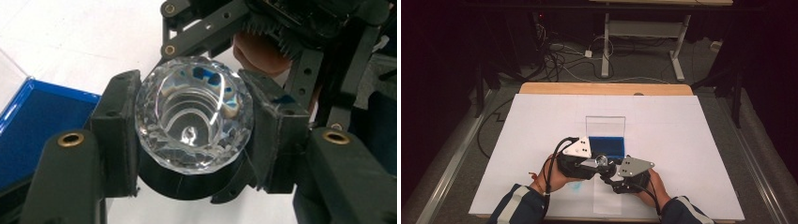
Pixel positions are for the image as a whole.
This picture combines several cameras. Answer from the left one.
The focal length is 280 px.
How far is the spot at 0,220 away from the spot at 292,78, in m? 0.128 metres
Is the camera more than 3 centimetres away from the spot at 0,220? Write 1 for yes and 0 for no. 1
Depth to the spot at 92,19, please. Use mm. 308 millimetres
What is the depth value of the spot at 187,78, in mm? 101 millimetres
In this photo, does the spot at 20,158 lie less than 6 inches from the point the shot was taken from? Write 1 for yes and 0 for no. 0
